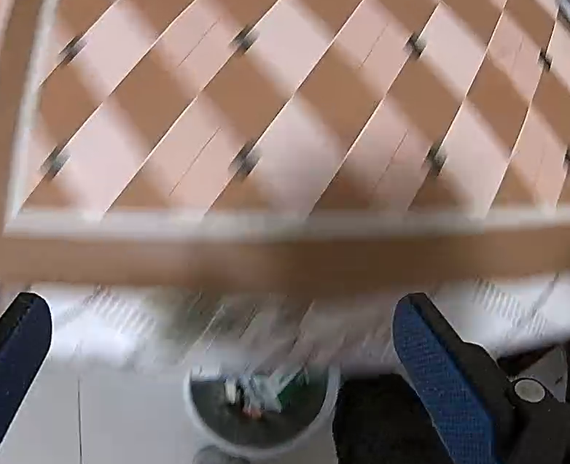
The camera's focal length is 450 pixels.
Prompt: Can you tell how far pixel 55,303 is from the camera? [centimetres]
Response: around 23.7 centimeters

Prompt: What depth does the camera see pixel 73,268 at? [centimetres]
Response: around 24.1 centimeters

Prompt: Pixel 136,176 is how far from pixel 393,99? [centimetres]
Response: around 17.0 centimeters

